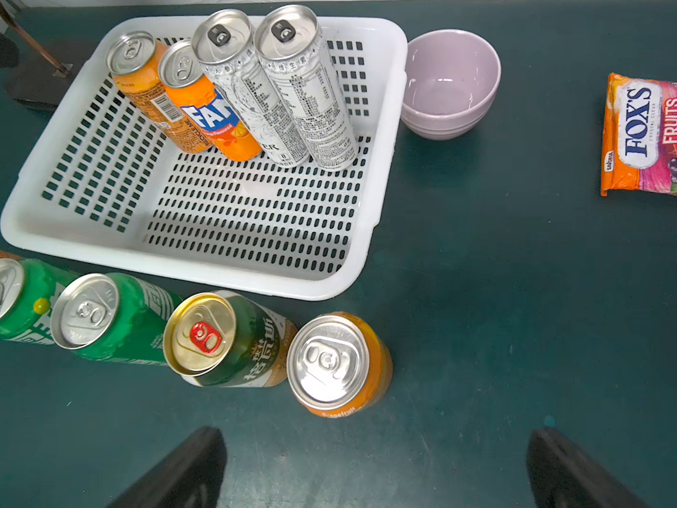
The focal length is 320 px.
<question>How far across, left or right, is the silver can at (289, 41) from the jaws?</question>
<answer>left: 0.067 m</answer>
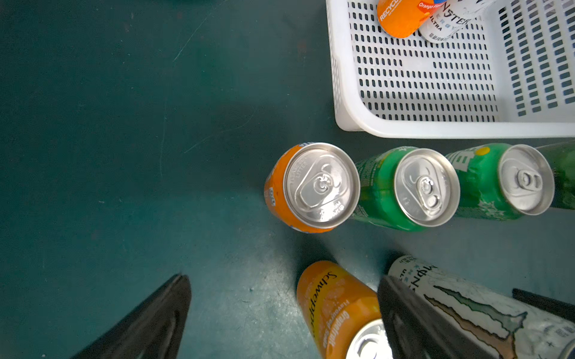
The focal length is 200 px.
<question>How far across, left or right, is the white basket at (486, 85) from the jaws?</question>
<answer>right: 0.309 m</answer>
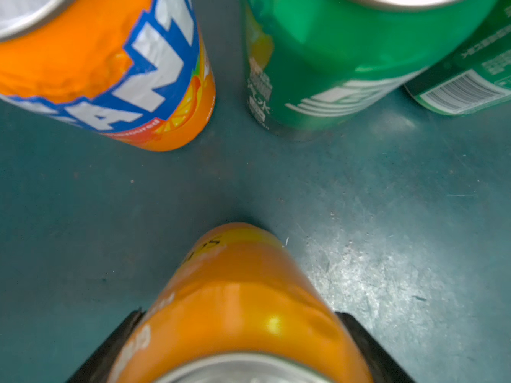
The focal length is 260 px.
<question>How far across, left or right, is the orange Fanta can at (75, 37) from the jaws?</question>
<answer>left: 0.034 m</answer>
